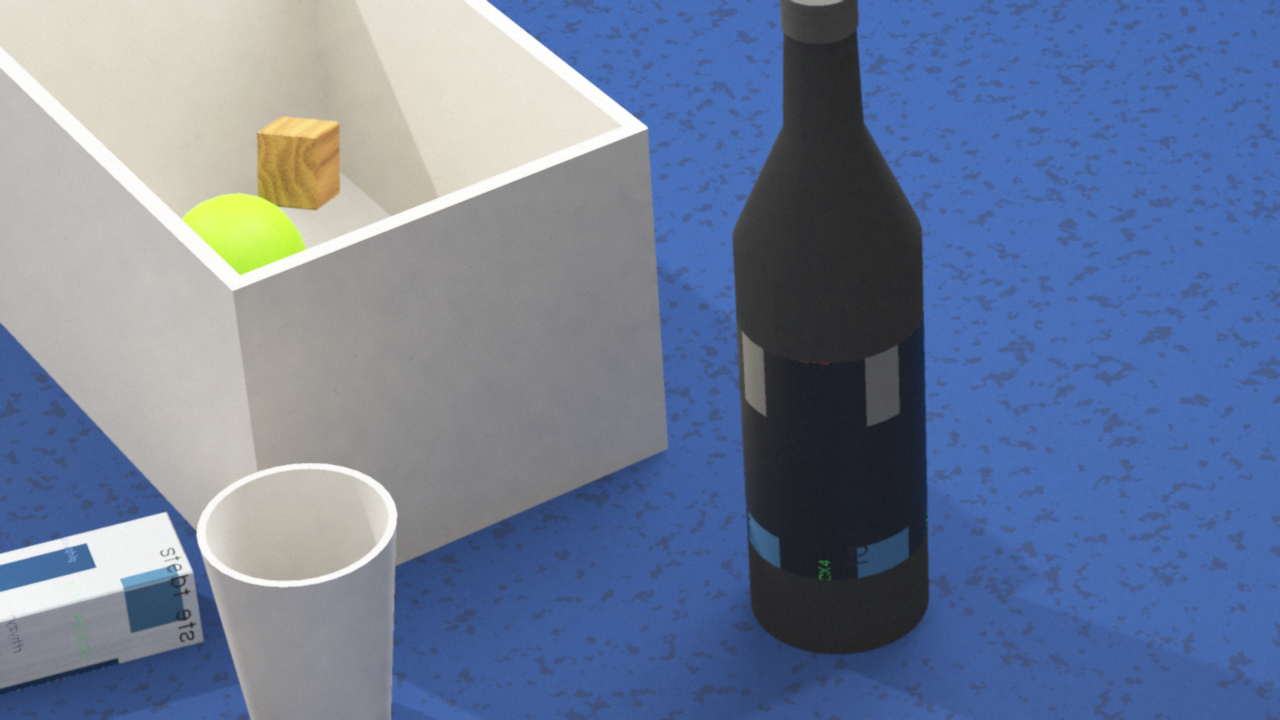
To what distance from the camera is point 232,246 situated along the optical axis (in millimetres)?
1834

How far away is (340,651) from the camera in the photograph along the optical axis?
1.640 m

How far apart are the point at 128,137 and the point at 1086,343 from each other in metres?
0.467

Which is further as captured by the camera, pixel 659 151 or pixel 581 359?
pixel 659 151

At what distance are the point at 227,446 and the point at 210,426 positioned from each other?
15 millimetres

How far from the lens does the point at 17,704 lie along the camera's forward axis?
5.670ft

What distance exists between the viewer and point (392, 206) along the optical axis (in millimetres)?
2005

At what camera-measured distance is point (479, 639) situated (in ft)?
5.730

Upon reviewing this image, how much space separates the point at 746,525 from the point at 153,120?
37.9 cm

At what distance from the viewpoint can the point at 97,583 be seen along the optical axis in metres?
1.729

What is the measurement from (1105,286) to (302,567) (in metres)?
0.446

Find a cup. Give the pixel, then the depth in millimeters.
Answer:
(310, 622), 1625 millimeters

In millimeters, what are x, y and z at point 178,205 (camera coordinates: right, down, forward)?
(-225, -75, 2007)

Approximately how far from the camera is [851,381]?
5.394 feet

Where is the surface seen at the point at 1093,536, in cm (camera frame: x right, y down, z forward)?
(19.6, 7.6, 178.0)

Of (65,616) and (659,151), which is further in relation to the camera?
(659,151)

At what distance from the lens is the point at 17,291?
1919mm

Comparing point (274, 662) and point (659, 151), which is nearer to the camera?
point (274, 662)

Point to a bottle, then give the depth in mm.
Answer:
[831,362], 1638 mm
